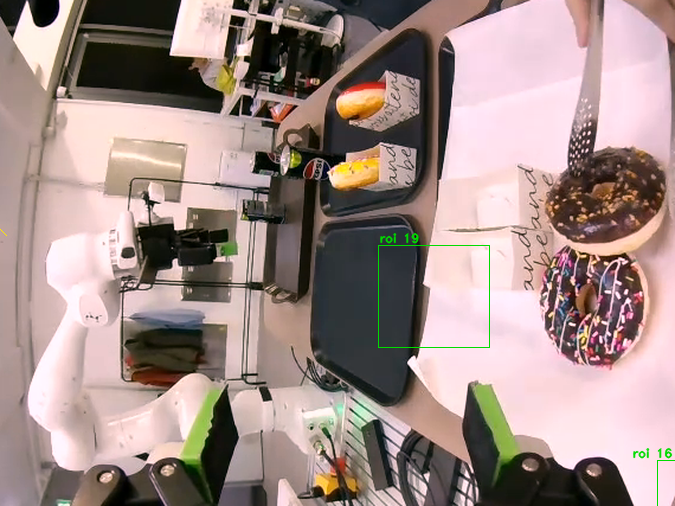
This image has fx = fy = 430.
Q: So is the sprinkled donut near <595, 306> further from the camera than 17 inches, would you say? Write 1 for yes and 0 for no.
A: 0
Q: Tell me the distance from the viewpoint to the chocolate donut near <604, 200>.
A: Approx. 9.4 inches.
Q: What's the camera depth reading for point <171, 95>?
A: Approx. 141.9 inches.
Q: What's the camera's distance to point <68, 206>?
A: Approx. 129.0 inches.
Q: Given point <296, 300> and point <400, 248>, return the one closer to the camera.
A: Point <400, 248>.
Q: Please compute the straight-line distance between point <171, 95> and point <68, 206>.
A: Approx. 54.5 inches.
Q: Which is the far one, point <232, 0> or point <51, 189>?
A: Point <51, 189>.
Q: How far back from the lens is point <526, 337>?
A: Approx. 14.3 inches.
